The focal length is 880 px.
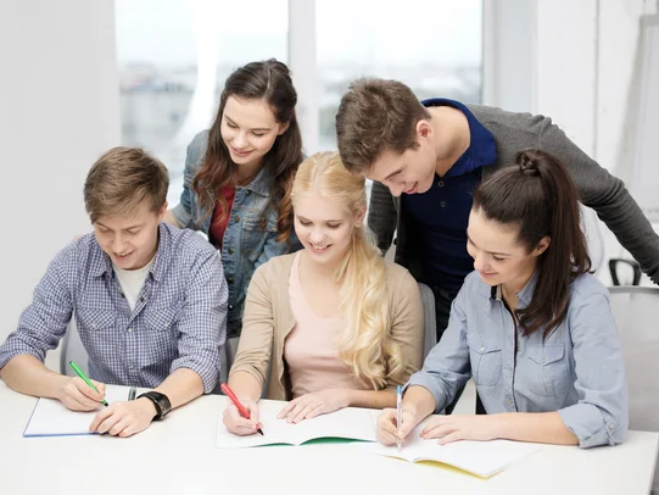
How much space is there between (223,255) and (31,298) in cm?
98

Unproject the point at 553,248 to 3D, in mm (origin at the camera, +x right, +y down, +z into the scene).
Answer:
(408, 1, 1596)

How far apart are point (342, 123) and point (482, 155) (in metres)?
0.32

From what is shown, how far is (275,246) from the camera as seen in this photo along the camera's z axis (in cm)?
220

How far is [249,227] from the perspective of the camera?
2.18 m

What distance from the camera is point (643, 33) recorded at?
139 inches

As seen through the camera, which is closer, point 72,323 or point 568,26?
point 72,323

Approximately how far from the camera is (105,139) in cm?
311

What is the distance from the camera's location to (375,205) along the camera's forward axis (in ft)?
7.05

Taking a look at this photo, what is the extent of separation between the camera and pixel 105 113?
309cm

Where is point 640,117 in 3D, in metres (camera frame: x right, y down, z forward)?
(1.27, -0.53, 3.57)

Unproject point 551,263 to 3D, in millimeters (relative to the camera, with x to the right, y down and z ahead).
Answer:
(405, 30, 1600)

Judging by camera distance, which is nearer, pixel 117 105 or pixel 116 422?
pixel 116 422

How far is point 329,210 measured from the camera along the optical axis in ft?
6.19

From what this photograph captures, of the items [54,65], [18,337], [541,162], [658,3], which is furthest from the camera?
[658,3]

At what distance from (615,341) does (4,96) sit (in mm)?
1998

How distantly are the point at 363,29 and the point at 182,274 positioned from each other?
92.2 inches

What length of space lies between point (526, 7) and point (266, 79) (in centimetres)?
219

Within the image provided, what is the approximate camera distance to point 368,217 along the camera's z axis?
7.14 ft

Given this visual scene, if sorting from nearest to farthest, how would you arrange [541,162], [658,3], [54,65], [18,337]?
[541,162] → [18,337] → [54,65] → [658,3]

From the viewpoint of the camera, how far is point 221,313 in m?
1.94

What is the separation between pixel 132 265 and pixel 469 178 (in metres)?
0.77
